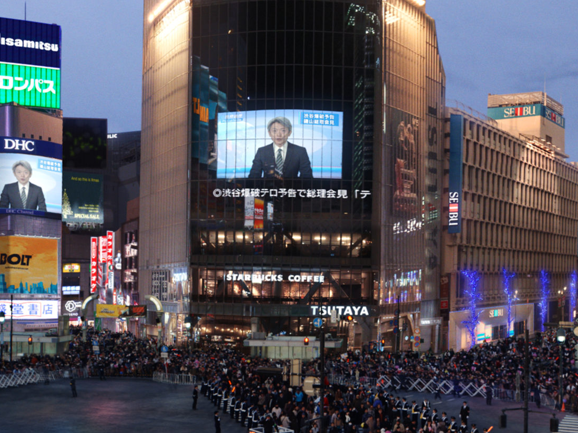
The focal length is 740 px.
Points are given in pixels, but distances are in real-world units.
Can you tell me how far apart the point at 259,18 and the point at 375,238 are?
24.7 metres

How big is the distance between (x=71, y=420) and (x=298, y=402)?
36.8ft

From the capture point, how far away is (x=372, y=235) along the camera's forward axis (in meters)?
73.2

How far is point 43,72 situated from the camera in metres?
75.6

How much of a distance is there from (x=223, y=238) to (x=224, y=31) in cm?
2083

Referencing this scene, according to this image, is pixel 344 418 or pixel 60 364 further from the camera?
pixel 60 364

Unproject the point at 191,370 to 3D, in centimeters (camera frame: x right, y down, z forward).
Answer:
(-667, 1059, 5068)

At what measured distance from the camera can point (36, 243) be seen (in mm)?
72882

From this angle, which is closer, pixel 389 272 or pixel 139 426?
pixel 139 426

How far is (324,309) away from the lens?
7046 cm

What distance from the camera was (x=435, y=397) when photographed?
43178 mm

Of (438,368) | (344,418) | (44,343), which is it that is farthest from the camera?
(44,343)

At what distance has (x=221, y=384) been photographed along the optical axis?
132ft

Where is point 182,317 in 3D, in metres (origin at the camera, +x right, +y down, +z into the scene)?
(-11.06, 10.50, 76.80)

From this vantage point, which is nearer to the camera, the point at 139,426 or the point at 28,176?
the point at 139,426

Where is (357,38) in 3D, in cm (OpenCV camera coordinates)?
(681, -1769, 7452)

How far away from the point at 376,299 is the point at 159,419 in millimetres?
39185

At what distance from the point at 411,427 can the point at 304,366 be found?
901 inches

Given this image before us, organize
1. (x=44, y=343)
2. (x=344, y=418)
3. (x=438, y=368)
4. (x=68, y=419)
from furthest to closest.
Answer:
(x=44, y=343)
(x=438, y=368)
(x=68, y=419)
(x=344, y=418)

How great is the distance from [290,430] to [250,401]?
782cm

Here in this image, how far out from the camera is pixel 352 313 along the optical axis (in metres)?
70.9

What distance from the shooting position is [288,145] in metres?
72.6

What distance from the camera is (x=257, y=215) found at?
71.5 metres
